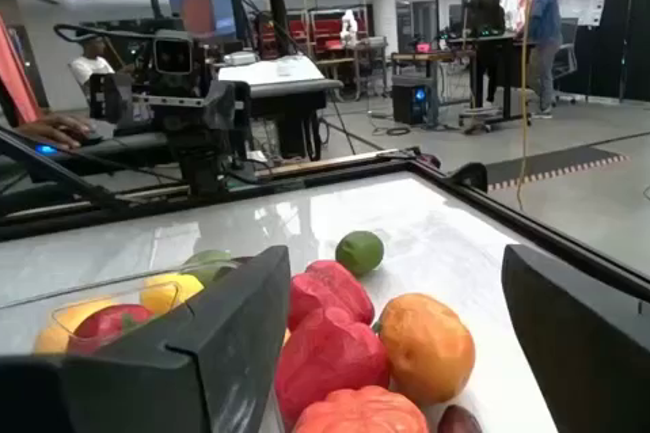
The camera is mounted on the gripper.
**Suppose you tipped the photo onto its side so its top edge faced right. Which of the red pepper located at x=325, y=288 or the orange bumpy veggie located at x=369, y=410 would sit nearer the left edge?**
the orange bumpy veggie

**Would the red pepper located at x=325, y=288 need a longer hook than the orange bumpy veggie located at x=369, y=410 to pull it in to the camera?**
yes

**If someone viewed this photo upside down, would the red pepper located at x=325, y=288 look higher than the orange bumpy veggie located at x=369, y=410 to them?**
no

